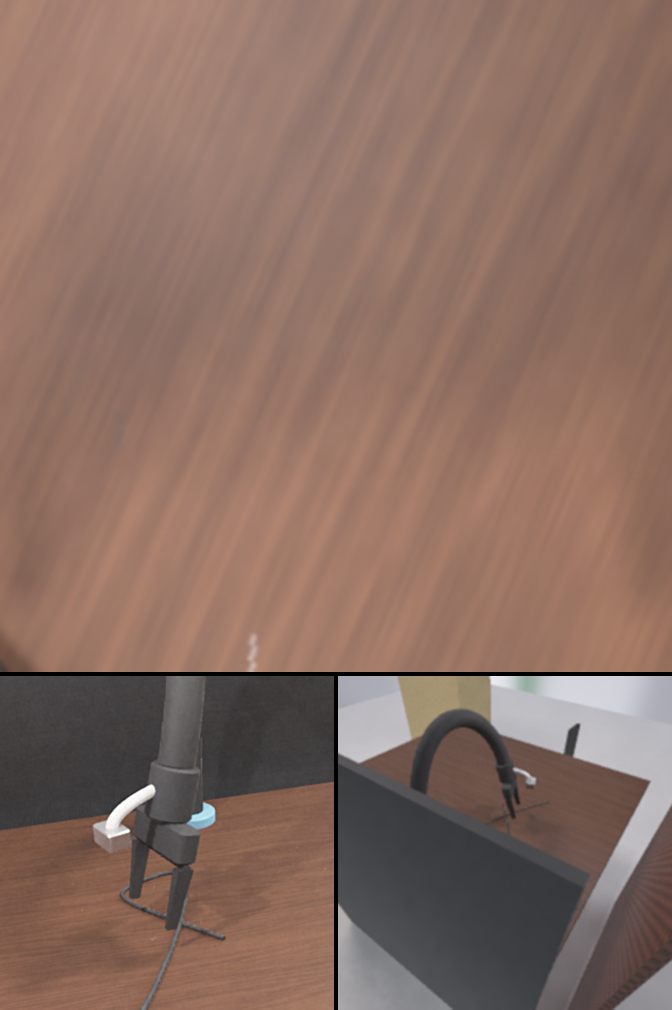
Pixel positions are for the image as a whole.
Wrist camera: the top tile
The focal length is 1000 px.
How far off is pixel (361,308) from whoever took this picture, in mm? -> 151 mm
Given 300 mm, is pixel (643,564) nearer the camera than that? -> yes
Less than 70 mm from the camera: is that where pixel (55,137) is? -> no
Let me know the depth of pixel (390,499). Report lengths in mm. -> 149 mm
